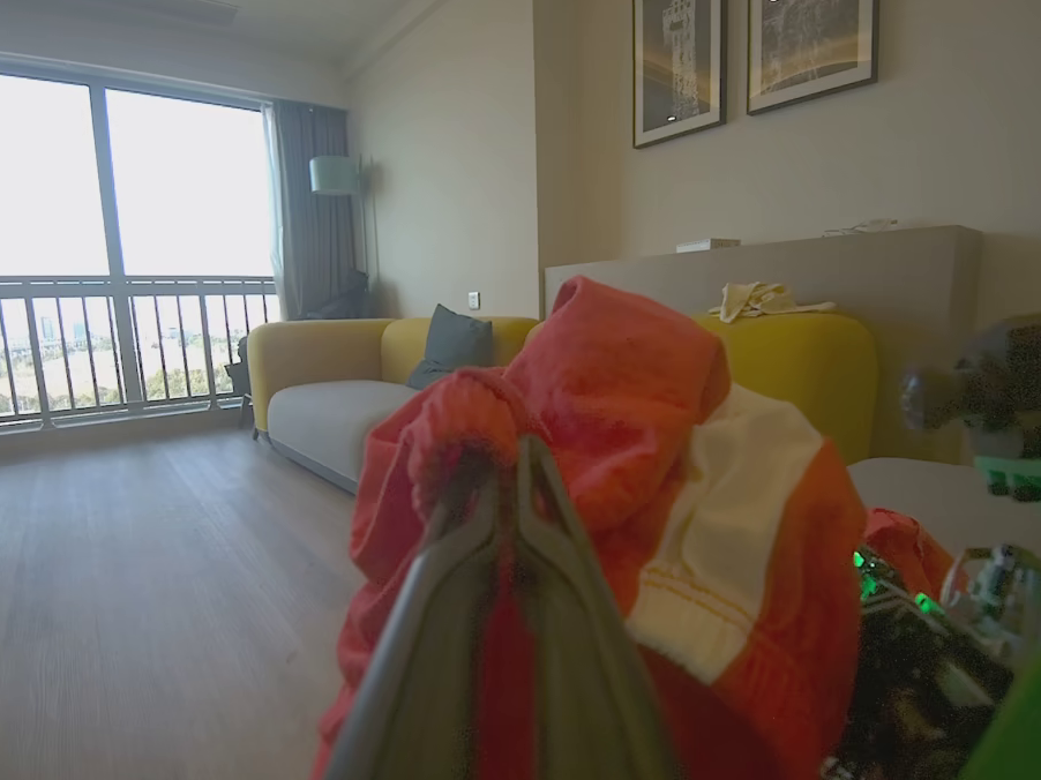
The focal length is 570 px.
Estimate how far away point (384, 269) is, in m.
3.24
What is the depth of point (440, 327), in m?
2.25
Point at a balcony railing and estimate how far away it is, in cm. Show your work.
Pixel: (24, 347)
Opposite edges: (81, 277), (82, 416)
Size in pixels = sqrt((82 - 81)**2 + (416 - 277)**2) = 139 px
Physical size ~ 70.2 cm
Distance = focal length * physical size / size in pixels = 570 * 70.2 / 139 = 287.9 cm
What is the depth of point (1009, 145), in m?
1.31
